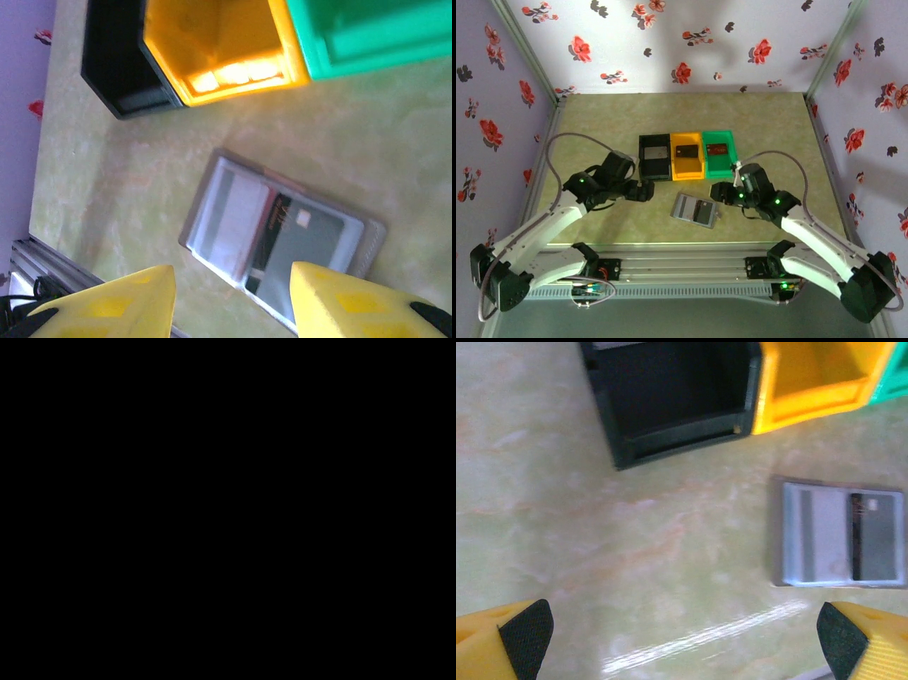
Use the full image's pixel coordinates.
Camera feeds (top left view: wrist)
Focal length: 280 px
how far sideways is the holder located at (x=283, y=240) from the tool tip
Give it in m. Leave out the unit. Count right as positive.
+0.040
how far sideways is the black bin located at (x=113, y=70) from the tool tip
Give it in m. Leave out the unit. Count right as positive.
-0.132
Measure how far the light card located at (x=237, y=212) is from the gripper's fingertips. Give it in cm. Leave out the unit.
14.2
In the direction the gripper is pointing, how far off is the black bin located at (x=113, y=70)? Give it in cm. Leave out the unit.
26.3
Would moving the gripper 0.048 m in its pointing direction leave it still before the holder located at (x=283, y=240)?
yes
